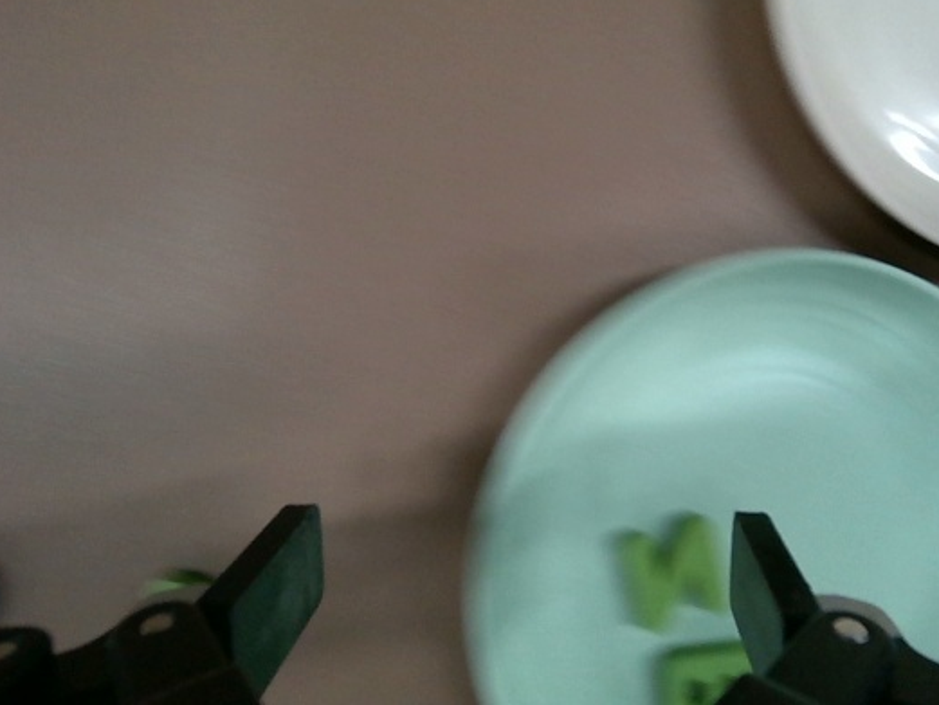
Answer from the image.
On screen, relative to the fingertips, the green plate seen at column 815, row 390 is higher.
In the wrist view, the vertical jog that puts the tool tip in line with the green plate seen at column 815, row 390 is 1.9 centimetres up.
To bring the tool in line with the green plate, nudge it right.
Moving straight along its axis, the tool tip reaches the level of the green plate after 7.2 centimetres.
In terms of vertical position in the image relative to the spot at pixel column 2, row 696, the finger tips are further up.
